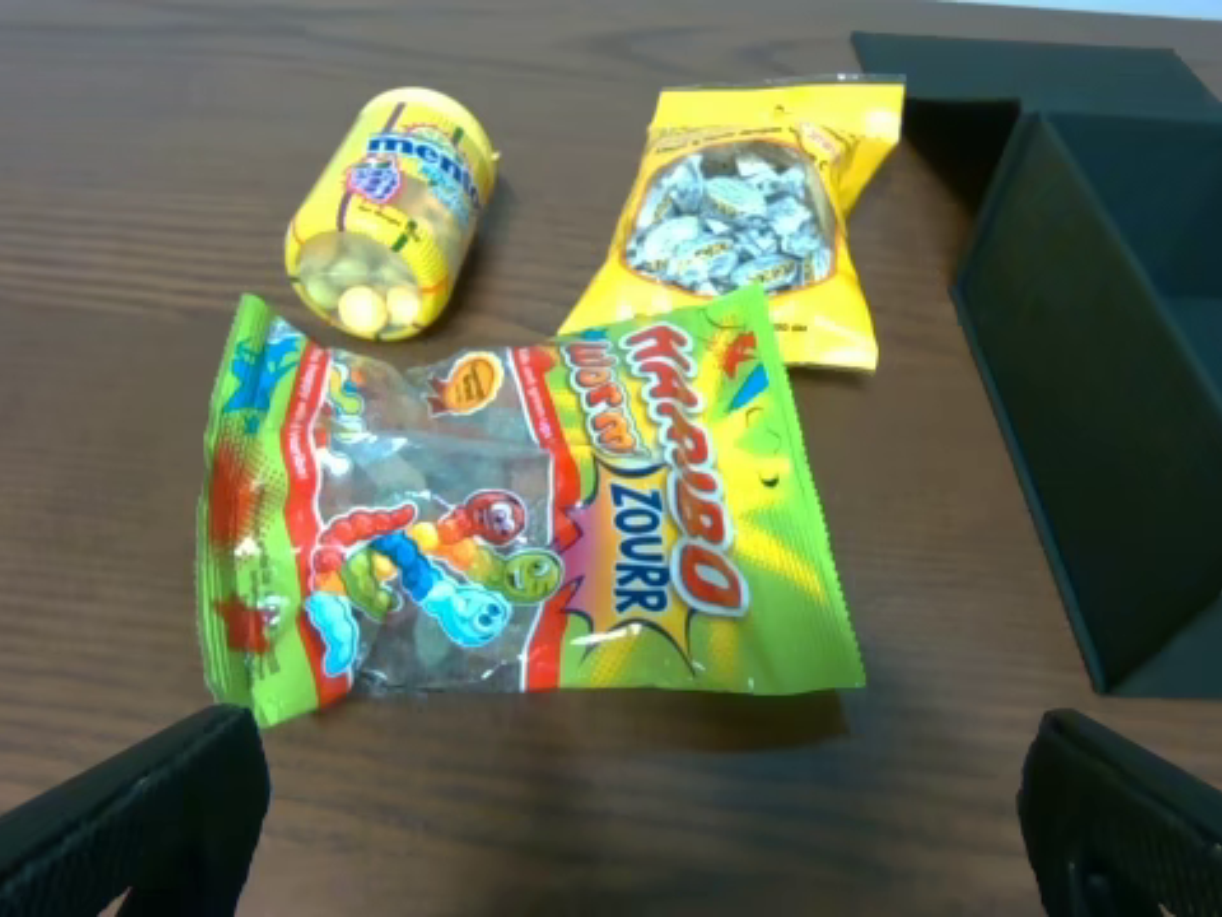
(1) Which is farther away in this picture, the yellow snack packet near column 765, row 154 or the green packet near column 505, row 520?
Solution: The yellow snack packet
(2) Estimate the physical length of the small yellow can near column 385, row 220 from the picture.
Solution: Approximately 9.9 centimeters
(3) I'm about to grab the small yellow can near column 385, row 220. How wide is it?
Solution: Approximately 5.3 centimeters
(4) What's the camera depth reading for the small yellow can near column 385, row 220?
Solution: Approximately 26.8 centimeters
